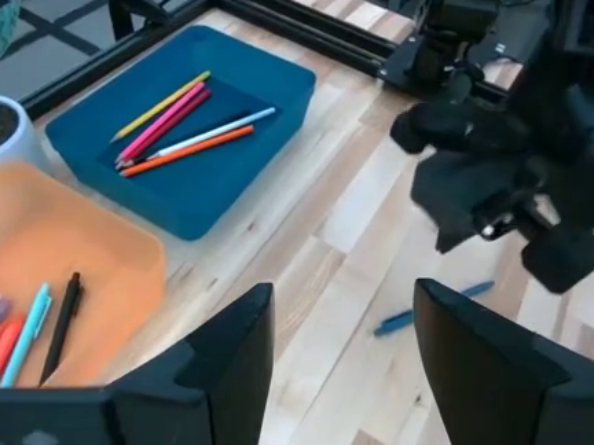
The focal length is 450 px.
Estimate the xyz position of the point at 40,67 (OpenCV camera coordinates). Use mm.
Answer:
(-1052, -635, 1825)

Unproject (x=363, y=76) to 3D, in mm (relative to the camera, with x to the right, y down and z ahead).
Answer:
(100, -218, 661)

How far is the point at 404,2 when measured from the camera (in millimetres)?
2056

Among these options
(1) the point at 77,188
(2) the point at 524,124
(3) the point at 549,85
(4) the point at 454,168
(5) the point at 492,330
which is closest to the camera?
(5) the point at 492,330

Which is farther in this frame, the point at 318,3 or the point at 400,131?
the point at 318,3

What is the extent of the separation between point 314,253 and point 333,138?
180mm

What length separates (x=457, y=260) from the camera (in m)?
0.477

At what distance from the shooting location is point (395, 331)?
0.422 metres

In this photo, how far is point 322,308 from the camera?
430mm

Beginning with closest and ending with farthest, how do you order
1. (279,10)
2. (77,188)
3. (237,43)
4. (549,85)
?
(549,85)
(77,188)
(237,43)
(279,10)

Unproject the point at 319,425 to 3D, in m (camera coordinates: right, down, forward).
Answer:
(0.019, 0.168, 0.366)

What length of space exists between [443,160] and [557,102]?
0.084 metres

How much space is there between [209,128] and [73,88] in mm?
185

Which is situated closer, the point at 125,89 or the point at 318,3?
the point at 125,89

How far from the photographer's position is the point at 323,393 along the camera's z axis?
1.255ft

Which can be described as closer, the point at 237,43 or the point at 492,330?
the point at 492,330

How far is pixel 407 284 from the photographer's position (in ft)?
1.492

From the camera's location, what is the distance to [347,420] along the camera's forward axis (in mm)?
371

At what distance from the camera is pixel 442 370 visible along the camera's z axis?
88 mm

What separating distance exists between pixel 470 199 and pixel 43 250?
391 mm

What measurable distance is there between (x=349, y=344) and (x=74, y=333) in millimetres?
245

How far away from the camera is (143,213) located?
0.458 m

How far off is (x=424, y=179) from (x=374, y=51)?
444mm
